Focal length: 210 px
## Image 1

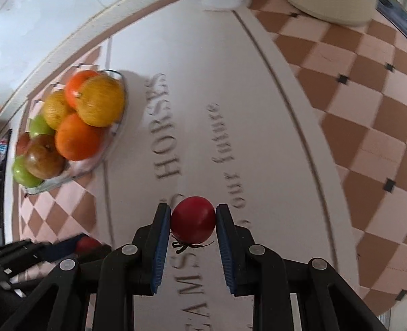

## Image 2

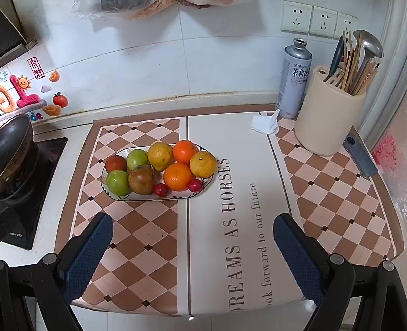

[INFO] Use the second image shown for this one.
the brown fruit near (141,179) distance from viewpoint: 422 mm
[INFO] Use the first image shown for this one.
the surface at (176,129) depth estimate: 223 mm
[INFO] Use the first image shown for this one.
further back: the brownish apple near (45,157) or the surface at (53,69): the surface at (53,69)
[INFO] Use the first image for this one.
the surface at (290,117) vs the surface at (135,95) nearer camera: the surface at (290,117)
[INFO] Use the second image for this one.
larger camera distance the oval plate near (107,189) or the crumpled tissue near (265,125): the crumpled tissue
